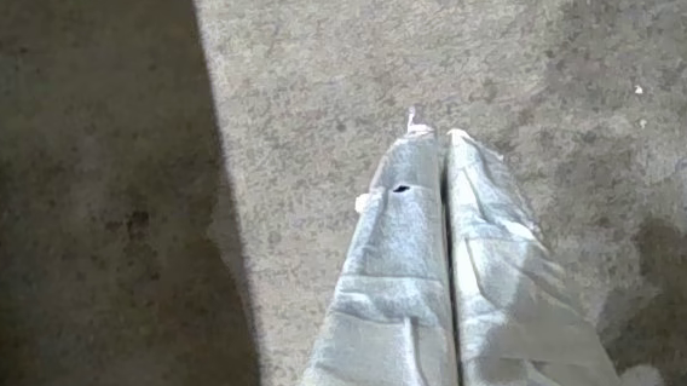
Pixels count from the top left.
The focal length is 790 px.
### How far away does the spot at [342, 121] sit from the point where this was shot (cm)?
54.0cm

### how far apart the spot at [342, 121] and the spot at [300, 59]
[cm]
5.1cm

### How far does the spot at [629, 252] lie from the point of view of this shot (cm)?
53.6cm

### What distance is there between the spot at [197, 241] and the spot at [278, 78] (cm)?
12.8cm

